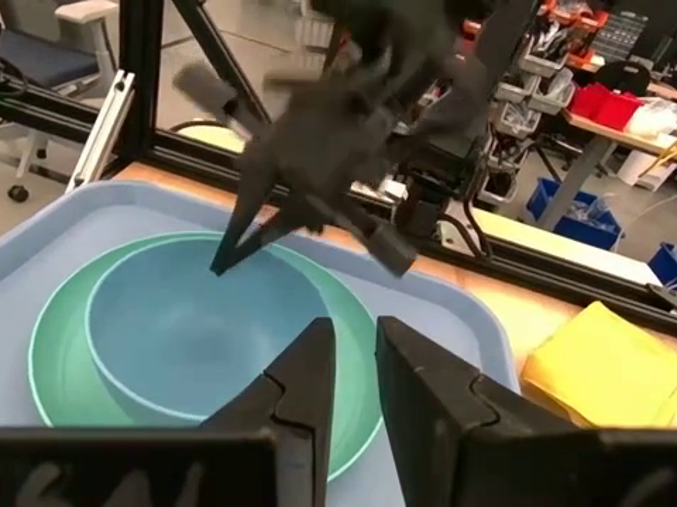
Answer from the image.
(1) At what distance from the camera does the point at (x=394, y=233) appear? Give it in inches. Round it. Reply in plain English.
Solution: Relative to the camera, the point at (x=394, y=233) sits at a depth of 11 in.
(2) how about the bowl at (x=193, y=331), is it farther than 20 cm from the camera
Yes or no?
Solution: Yes
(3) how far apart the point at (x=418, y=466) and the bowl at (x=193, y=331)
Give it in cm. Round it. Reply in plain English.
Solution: The direct distance between the point at (x=418, y=466) and the bowl at (x=193, y=331) works out to 29 cm.
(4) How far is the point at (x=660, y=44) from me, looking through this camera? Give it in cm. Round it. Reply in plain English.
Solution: The point at (x=660, y=44) is at a depth of 407 cm.
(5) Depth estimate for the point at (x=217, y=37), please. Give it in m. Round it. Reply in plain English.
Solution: The estimated depth of the point at (x=217, y=37) from the camera is 0.47 m.
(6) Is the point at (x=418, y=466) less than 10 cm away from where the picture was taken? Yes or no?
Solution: Yes
